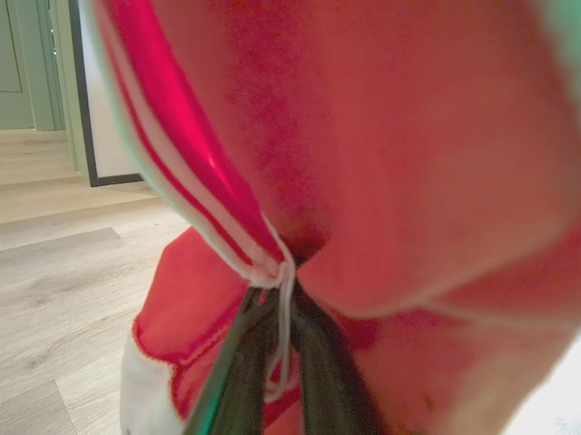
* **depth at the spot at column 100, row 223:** 104.6 cm
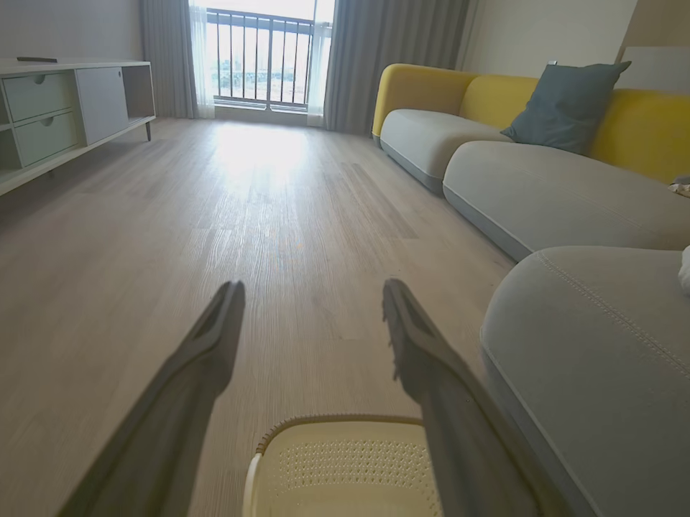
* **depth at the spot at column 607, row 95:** 153.6 cm
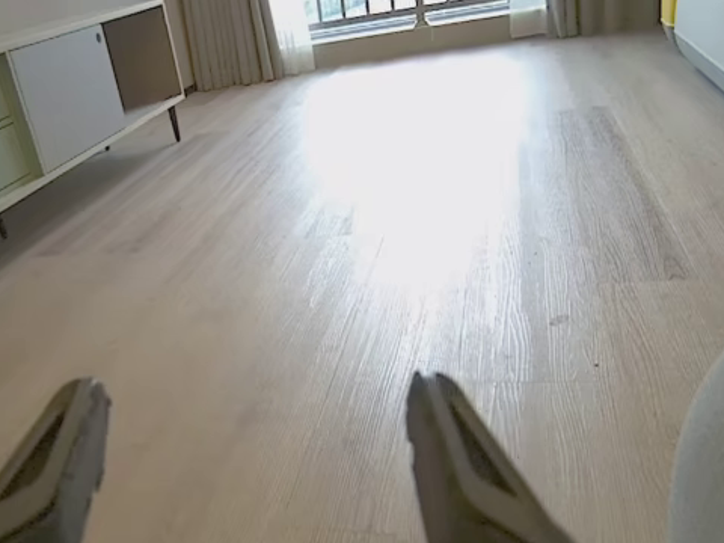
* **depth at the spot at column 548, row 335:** 114.2 cm
